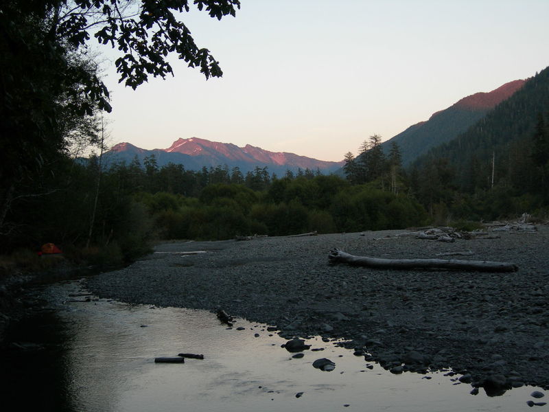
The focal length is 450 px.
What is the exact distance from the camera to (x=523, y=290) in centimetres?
1021

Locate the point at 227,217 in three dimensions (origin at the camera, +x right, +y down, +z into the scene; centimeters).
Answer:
(-597, 144, 5719)

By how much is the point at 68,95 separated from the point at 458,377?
6358mm

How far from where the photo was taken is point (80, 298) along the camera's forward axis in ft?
48.0

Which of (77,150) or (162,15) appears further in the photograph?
(77,150)

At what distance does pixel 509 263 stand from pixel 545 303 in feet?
12.6

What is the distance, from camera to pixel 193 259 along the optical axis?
27203mm

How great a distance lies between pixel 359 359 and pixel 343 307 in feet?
10.8

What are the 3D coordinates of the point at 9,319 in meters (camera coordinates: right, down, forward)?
(-6.78, 2.90, 11.52)

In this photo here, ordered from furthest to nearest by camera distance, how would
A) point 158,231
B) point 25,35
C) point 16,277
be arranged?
point 158,231
point 16,277
point 25,35

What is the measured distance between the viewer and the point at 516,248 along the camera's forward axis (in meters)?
19.6

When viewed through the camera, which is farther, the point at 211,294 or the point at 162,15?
the point at 211,294

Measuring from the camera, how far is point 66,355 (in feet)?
27.3

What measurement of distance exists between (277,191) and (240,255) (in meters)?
44.2

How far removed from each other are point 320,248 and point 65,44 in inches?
652

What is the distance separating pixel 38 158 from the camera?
4.49 metres

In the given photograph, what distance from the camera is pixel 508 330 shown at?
7.73 metres

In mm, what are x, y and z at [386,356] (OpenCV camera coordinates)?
(1796, 2415, 7258)

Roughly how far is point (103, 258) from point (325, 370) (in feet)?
72.0

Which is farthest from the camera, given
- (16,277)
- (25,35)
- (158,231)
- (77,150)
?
(158,231)

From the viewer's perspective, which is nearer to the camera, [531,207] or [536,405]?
[536,405]

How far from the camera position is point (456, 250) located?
20.5 metres

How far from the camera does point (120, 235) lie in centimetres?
2947
